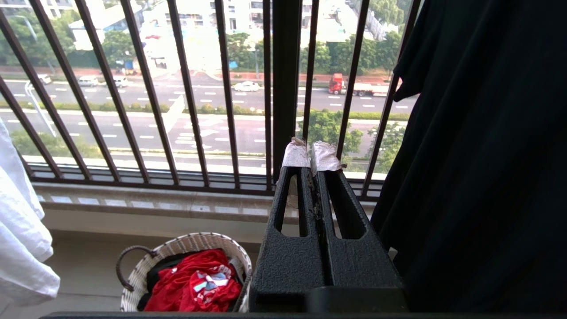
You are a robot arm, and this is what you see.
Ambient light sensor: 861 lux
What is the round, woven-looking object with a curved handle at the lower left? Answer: It is a basket.
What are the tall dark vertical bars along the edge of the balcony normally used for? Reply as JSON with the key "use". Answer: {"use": "keeping people and things from falling off the balcony"}
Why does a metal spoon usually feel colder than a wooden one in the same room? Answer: Metal conducts heat away from your hand faster than wood does.
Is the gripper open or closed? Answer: It is closed.
How far is it from the spot at pixel [199, 246] over to the laundry basket at [177, 248]? Answer: Straight line: 7.6 cm.
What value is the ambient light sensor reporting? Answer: 861 lux
What's the distance to the laundry basket at [177, 248] from the camera position? Answer: Around 98.5 cm.
